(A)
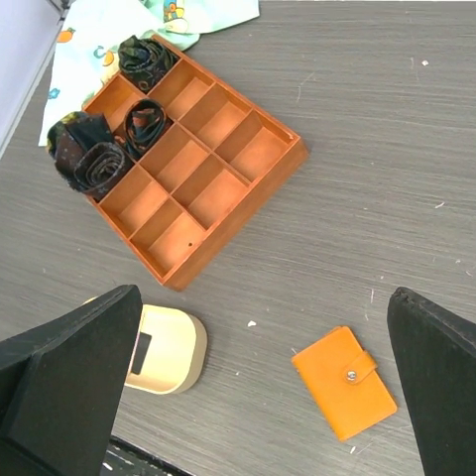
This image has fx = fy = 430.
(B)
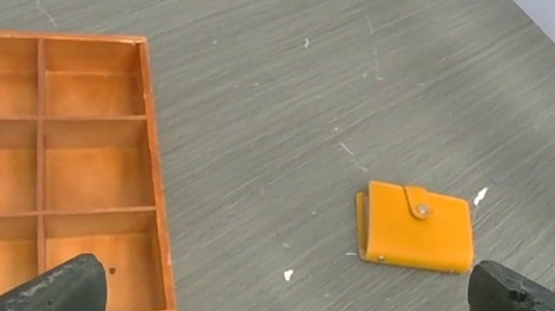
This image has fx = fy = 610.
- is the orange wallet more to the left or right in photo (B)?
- right
